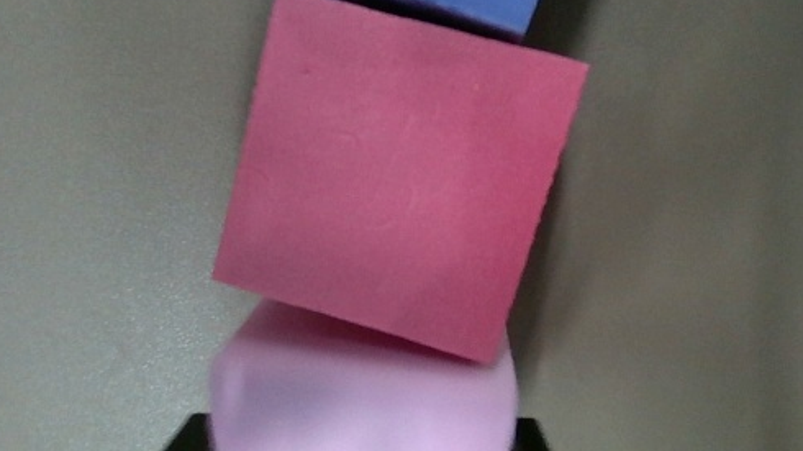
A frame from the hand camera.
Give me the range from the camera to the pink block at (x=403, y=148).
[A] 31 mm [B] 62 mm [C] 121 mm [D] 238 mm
[C] 121 mm
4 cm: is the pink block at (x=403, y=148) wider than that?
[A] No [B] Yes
[B] Yes
